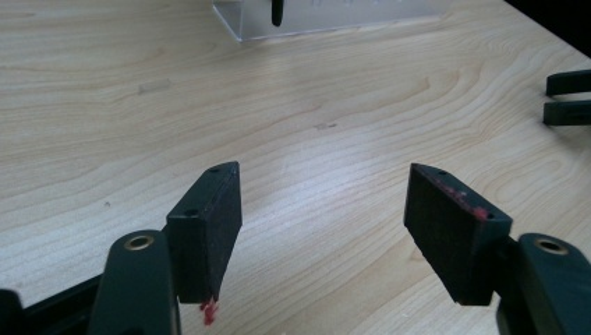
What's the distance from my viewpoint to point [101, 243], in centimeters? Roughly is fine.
15

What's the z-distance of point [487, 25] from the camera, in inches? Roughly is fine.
16

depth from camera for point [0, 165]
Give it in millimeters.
158

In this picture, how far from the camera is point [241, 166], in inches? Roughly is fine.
8

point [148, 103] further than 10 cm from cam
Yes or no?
yes

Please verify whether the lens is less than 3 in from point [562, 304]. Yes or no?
yes

